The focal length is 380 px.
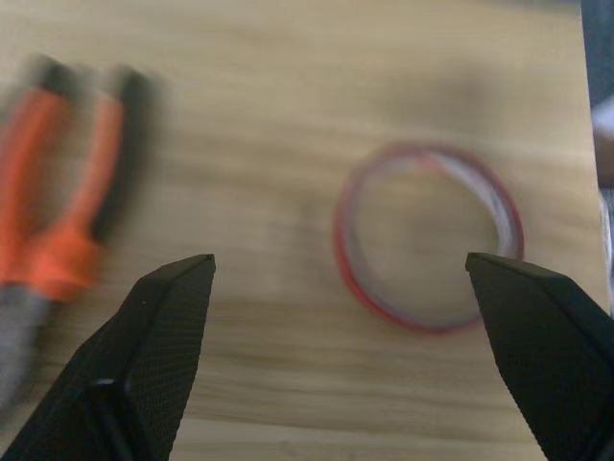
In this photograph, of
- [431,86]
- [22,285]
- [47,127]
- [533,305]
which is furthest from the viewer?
[431,86]

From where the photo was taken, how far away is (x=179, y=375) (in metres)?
0.07

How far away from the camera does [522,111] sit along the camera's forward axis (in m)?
0.19

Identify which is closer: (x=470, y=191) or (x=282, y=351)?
(x=282, y=351)

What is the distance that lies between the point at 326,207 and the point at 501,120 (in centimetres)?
10.0

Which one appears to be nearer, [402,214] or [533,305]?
[533,305]

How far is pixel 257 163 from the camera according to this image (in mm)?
172

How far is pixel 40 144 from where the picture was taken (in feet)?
0.52

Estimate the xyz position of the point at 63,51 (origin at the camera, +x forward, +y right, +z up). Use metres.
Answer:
(0.177, -0.113, 0.084)

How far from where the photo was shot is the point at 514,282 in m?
0.08

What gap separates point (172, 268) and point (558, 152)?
0.618ft

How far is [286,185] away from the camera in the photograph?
17.0 centimetres

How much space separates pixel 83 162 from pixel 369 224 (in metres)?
0.13

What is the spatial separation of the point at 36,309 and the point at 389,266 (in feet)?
0.46

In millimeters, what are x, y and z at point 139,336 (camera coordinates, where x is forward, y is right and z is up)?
(62, -27, -18)

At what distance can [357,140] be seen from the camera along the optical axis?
0.18 m

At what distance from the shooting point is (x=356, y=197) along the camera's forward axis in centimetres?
17.2
